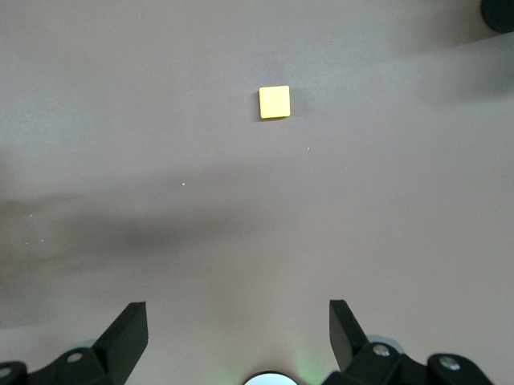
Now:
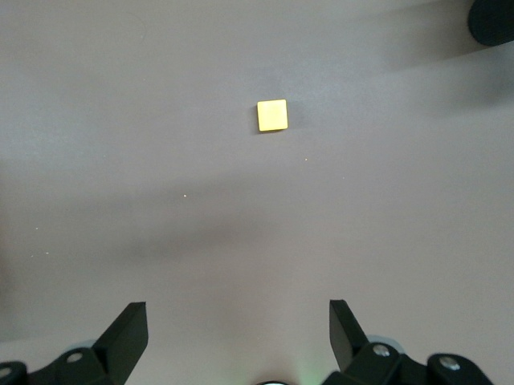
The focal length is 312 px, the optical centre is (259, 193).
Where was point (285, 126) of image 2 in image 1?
[288, 113]
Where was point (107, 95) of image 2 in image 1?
[103, 78]
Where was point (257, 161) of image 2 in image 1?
[258, 150]
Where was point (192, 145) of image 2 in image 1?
[191, 132]
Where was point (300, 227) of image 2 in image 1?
[301, 218]
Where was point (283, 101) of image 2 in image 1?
[286, 87]
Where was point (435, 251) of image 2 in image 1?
[437, 244]
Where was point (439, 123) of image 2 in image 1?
[446, 113]
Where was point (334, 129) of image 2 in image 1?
[338, 118]
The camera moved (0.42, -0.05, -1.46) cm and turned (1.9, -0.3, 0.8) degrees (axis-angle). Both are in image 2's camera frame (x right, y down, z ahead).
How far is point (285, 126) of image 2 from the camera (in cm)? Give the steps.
In image 1: (288, 113)
Lens distortion: small
With the camera's turn undone = (288, 113) rotated by (-1.9, 0.3, -0.8) degrees = (288, 123)
Disparity in x = 288 - 285 = 3 px, too small to triangulate
Depth by eye ≈ 53.4 cm
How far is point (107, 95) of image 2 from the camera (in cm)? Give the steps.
In image 1: (103, 78)
Lens distortion: small
With the camera's turn undone = (103, 78) rotated by (-1.9, 0.3, -0.8) degrees = (105, 92)
Disparity in y = 92 - 95 = -3 px, too small to triangulate
Depth by eye ≈ 57.3 cm
